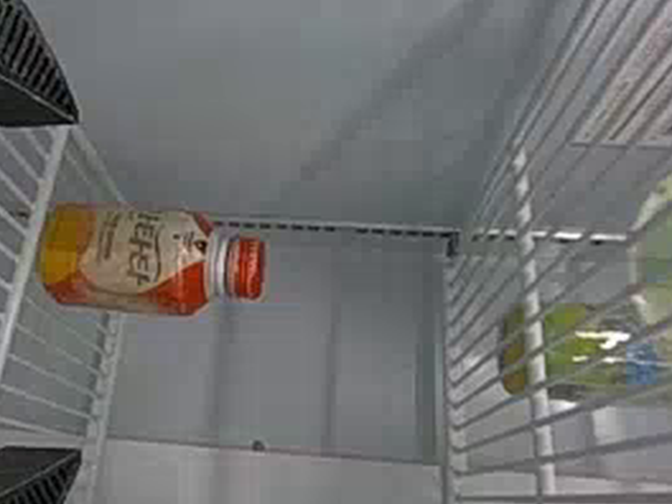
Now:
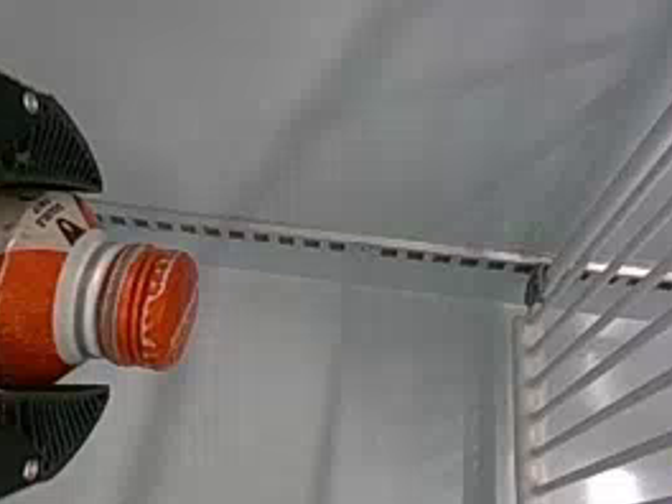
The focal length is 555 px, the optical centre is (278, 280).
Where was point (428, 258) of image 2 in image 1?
[386, 232]
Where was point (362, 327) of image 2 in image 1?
[349, 276]
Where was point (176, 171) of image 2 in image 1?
[232, 193]
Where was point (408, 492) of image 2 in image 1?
[382, 371]
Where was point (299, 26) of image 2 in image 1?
[310, 130]
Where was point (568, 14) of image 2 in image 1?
[443, 124]
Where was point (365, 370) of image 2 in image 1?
[352, 303]
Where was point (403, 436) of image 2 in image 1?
[378, 340]
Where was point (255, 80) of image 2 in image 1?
[285, 151]
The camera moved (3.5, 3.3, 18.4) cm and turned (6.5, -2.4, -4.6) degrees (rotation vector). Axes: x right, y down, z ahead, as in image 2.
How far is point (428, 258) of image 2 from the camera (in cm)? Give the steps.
Same point in image 1: (386, 232)
Lens distortion: small
Without the rotation = (386, 232) rotated by (-6.5, 2.4, 4.6) degrees = (411, 305)
Disparity in y = 305 − 258 = 47 px
Pixels from centre = 305 − 280 = 25 px
Depth = (focal length × move down − pixels from centre × move ahead) ÷ disparity = (555 × 3.3 − 25 × 18.4) ÷ 47 = (1831.5 − 460) ÷ 47 = 1371.5 ÷ 47 = 29.2 cm
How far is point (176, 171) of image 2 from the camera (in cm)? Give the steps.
Same point in image 1: (232, 193)
Lens distortion: small
Without the rotation = (232, 193) rotated by (-6.5, 2.4, 4.6) degrees = (260, 254)
Disparity in x = 260 − 176 = 84 px
Pixels from centre = 260 − 278 = -18 px
Depth = (focal length × move right − pixels from centre × move ahead) ÷ disparity = (555 × 3.5 − (-18) × 18.4) ÷ 84 = (1942.5 − (-331.2)) ÷ 84 = 2273.7 ÷ 84 = 27.1 cm
